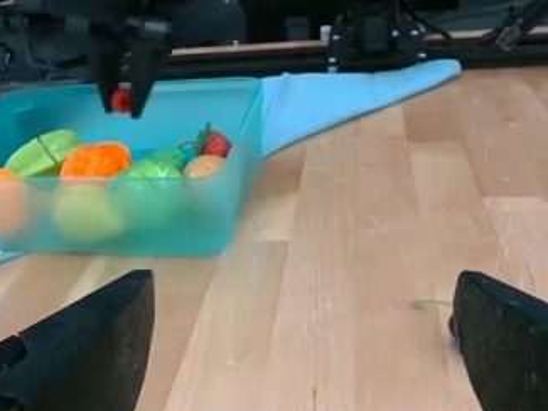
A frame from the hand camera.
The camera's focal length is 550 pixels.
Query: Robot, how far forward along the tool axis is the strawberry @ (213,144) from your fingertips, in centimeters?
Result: about 36.7 centimeters
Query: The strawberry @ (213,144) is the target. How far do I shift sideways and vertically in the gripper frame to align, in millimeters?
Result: left: 50 millimeters and down: 60 millimeters
